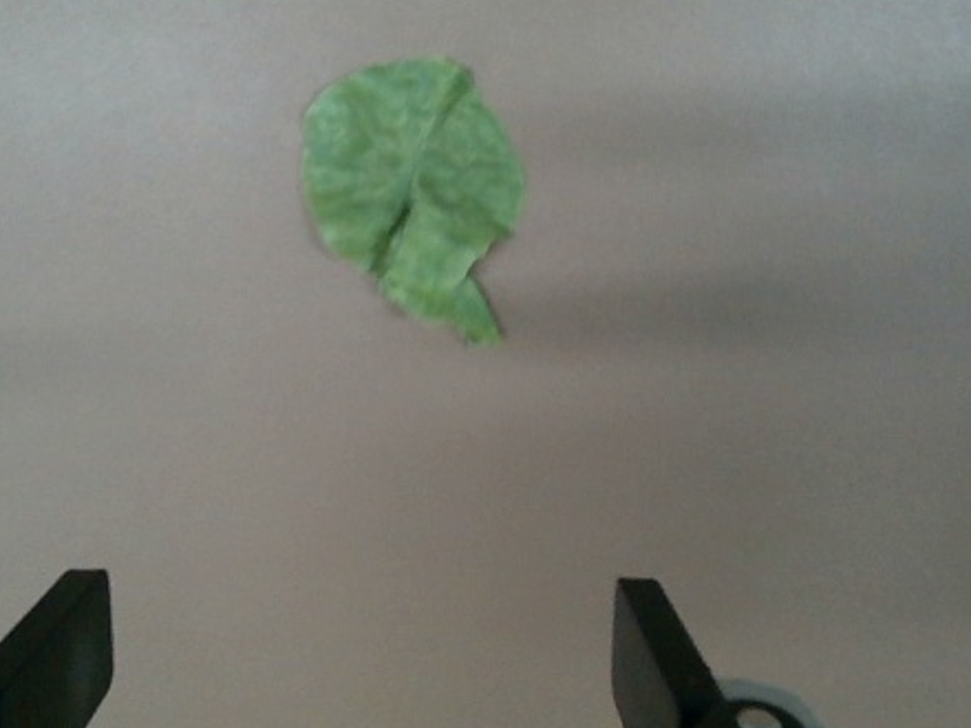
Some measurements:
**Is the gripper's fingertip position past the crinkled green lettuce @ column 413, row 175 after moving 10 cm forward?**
no

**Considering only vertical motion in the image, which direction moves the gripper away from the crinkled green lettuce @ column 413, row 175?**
down

